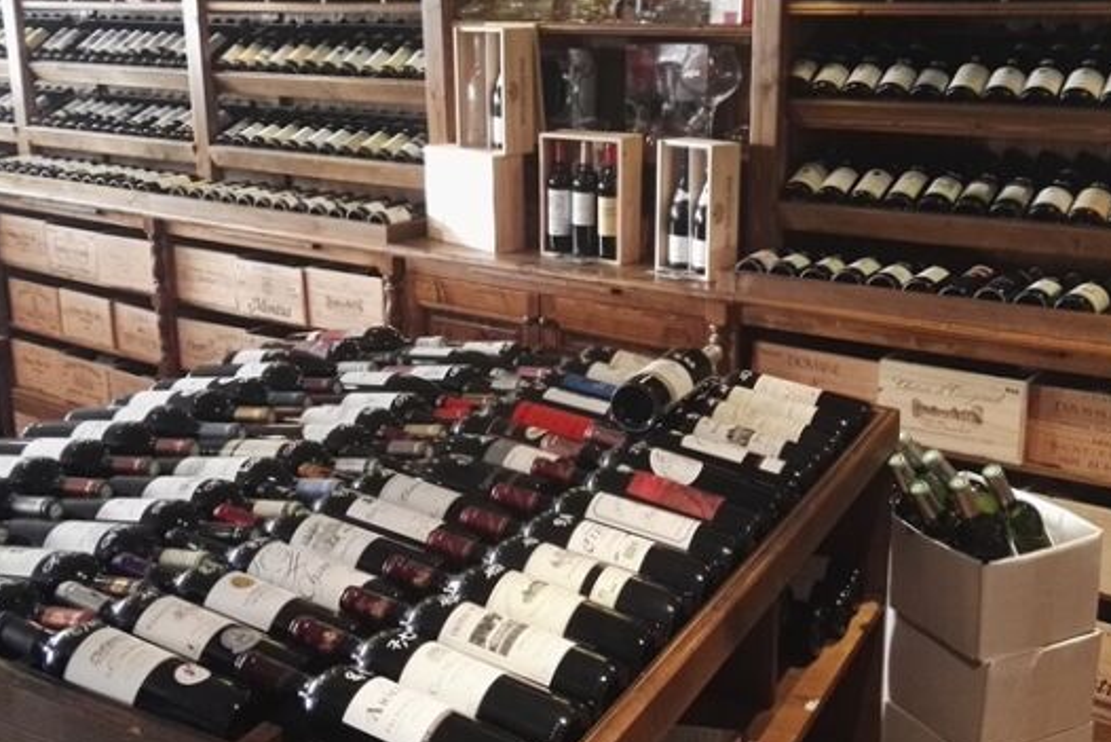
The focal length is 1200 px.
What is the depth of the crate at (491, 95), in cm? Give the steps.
Endpoints: (496, 22), (496, 150)
Actual span ≈ 36.4 cm
Span in the image = 150 - 22 = 128 px
Depth = focal length * actual span / span in the image = 1200 * 36.4 / 128 = 341.2 cm
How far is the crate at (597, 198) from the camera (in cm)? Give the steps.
Endpoints: (590, 130), (590, 261)
Actual span ≈ 36.6 cm
Span in the image = 261 - 130 = 131 px
Depth = focal length * actual span / span in the image = 1200 * 36.6 / 131 = 335.3 cm
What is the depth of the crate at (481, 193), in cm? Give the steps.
Endpoints: (474, 148), (474, 250)
Actual span ≈ 30.3 cm
Span in the image = 250 - 148 = 102 px
Depth = focal length * actual span / span in the image = 1200 * 30.3 / 102 = 356.5 cm
